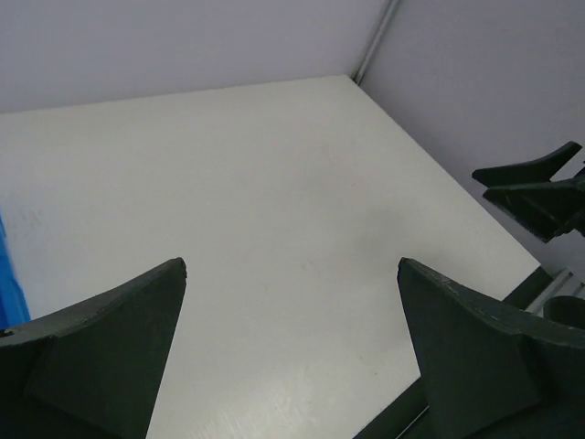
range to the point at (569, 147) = 44 centimetres
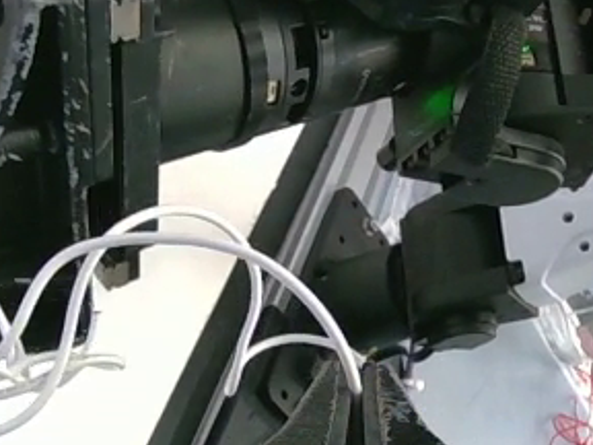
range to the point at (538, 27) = 27 centimetres
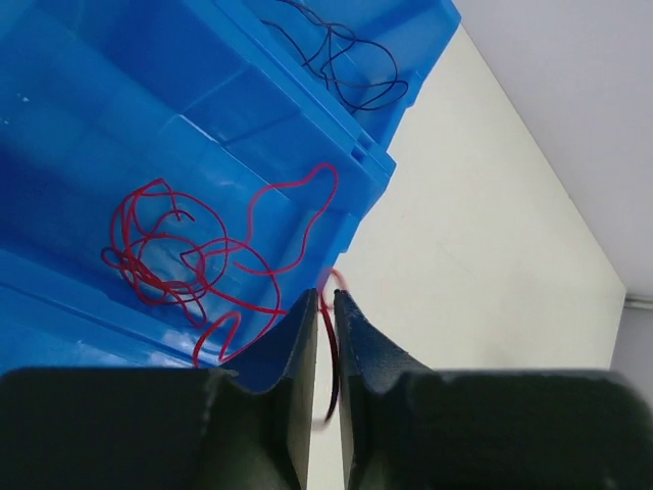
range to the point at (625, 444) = 3 centimetres
